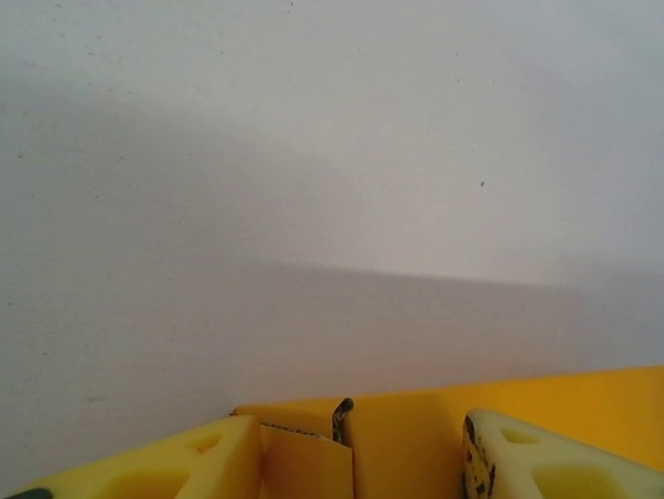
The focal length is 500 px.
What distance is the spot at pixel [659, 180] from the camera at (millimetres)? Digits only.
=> 268
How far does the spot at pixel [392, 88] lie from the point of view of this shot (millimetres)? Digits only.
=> 158
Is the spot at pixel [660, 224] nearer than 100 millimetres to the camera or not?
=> No
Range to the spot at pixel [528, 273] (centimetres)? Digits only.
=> 18
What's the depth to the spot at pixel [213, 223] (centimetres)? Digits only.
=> 12
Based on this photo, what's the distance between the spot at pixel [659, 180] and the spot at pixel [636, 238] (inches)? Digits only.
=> 2
